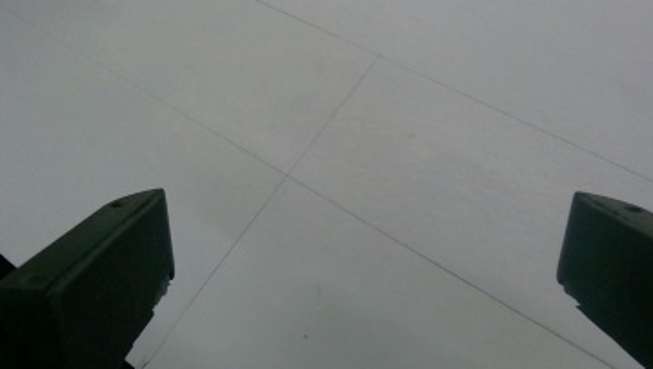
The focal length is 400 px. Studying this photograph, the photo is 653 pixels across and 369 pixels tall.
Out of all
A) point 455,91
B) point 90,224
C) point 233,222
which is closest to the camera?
point 90,224

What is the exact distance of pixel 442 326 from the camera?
17.1 cm

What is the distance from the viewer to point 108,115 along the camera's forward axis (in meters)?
0.22

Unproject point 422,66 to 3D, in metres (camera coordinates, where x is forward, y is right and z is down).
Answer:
(0.228, 0.056, -0.068)

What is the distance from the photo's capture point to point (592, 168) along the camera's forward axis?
0.648ft

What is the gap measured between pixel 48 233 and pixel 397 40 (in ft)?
0.71

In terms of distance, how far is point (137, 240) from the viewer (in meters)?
0.08

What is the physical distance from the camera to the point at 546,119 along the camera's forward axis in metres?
0.21

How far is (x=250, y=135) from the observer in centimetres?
21.4

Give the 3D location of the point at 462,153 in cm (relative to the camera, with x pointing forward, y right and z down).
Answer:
(20.4, 7.0, -1.6)

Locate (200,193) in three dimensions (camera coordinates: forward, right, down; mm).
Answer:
(201, -64, 5)

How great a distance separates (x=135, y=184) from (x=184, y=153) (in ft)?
0.10

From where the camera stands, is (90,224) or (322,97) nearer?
(90,224)

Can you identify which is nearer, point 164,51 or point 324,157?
point 324,157

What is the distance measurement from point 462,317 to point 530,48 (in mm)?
162

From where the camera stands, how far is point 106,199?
20.2 cm

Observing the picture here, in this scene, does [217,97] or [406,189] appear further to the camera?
[217,97]

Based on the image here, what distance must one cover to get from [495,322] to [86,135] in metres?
0.23

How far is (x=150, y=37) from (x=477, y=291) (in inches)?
9.36

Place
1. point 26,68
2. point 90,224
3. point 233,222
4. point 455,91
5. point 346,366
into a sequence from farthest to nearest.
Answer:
point 26,68 → point 455,91 → point 233,222 → point 346,366 → point 90,224

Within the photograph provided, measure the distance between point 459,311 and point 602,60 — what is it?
0.557 ft

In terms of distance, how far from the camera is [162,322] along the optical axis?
176 millimetres

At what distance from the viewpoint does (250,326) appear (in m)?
0.17
